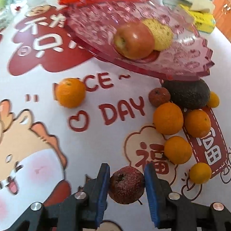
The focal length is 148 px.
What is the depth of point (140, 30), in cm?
19.5
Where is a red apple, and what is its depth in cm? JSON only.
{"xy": [134, 39], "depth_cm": 19.7}
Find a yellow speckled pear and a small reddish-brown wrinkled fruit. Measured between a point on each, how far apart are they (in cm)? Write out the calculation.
Yellow speckled pear: pixel (159, 34), depth ~ 22.0 cm
Small reddish-brown wrinkled fruit: pixel (158, 97), depth ~ 20.4 cm
Gap in the image plane ~ 12.7 cm
Depth gap = 22.0 - 20.4 = 1.6 cm
Total distance = sqrt(gap in the image plane**2 + depth gap**2) = sqrt(12.7**2 + 1.6**2) = 12.8 cm
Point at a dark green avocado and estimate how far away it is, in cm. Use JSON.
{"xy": [188, 94], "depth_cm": 20.1}
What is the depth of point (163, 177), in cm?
19.5
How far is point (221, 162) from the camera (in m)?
0.229
